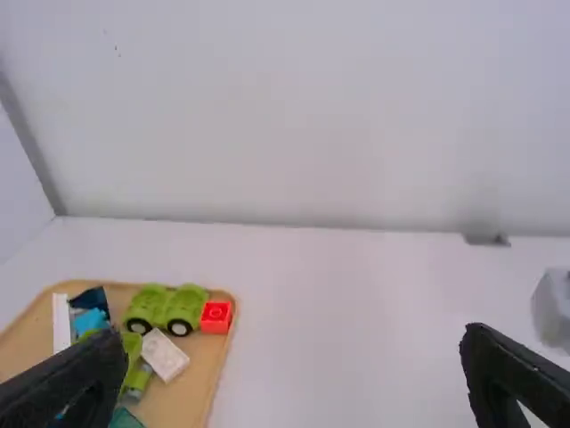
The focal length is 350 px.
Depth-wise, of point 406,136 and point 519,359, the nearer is point 519,359.
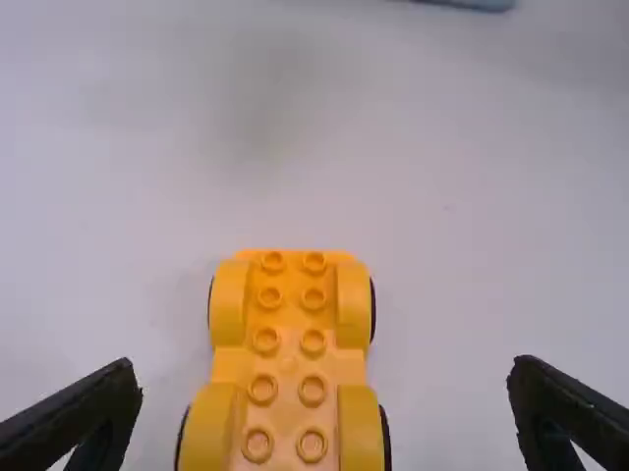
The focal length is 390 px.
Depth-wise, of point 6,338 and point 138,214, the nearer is point 6,338.
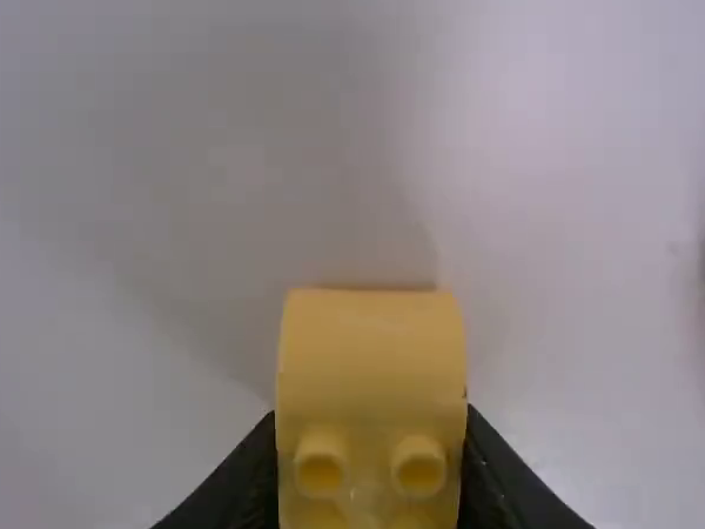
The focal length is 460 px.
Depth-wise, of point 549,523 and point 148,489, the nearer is point 549,523.
